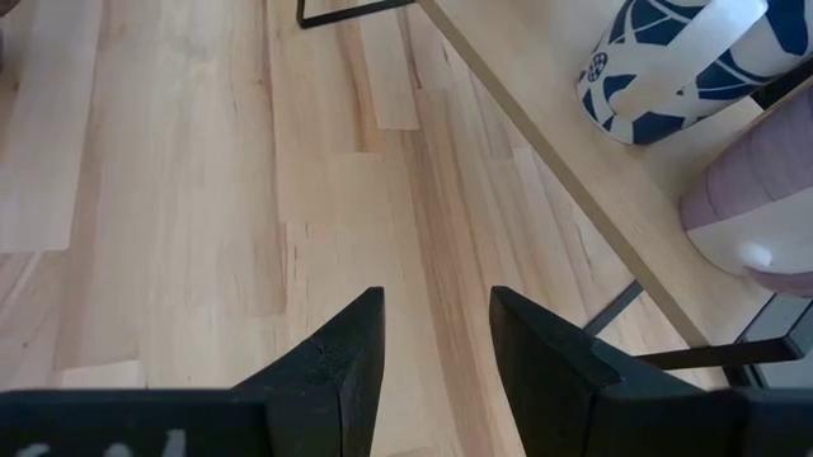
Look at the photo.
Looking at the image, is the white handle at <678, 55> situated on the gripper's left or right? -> right
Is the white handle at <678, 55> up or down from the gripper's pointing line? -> up
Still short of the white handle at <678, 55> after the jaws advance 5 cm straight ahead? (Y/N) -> Y
